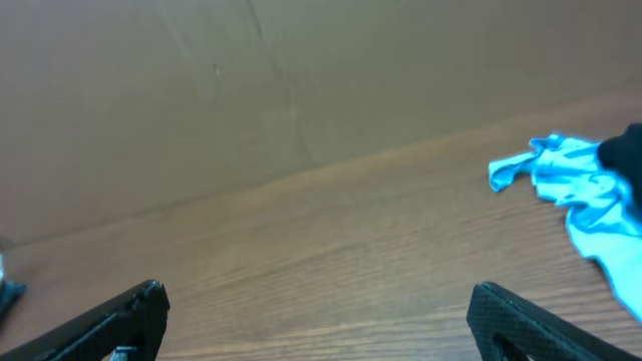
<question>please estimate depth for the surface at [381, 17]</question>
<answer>Depth: 0.520 m.</answer>
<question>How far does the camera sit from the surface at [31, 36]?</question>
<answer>I'd say 0.561 m.</answer>
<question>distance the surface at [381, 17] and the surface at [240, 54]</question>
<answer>Around 0.243 m.</answer>
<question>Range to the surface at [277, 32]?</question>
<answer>0.538 m or so.</answer>
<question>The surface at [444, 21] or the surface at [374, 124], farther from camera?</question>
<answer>Probably the surface at [374, 124].</answer>
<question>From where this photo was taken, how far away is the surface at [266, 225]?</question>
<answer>0.536 m, roughly.</answer>
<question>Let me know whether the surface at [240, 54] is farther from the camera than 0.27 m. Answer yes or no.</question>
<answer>yes</answer>
